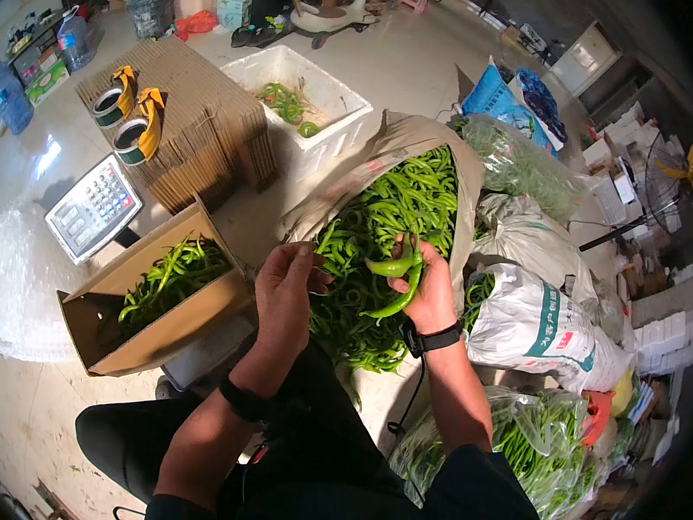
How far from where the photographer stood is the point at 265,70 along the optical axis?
2.888 feet

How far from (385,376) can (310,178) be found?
29.05 inches

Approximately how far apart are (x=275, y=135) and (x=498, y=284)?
0.866 meters

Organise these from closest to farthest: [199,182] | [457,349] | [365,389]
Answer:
[457,349] < [199,182] < [365,389]

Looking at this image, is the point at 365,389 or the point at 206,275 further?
the point at 365,389

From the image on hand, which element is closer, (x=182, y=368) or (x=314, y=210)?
(x=182, y=368)

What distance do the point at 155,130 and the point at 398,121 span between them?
916 mm

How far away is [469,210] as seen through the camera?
792 mm

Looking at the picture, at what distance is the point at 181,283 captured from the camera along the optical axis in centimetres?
48.2

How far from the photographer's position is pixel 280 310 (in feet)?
0.869

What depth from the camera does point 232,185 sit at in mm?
790

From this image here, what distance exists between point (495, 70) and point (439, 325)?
1.645 metres

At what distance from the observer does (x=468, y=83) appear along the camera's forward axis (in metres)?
1.494

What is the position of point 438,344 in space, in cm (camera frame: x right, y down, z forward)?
(13.6, 12.3, 36.0)

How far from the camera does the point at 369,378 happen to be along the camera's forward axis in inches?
32.16

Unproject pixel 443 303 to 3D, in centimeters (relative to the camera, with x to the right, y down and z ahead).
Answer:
(13.6, 6.1, 35.6)

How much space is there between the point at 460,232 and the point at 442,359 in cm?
52.3

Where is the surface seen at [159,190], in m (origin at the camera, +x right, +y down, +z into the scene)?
(-0.437, -0.160, 0.499)

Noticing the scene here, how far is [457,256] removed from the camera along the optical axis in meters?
0.782

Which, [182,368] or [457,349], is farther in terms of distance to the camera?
[182,368]

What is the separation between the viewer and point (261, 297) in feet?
0.895

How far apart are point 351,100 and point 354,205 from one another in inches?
17.20

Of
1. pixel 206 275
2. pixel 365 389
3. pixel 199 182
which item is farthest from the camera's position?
pixel 365 389
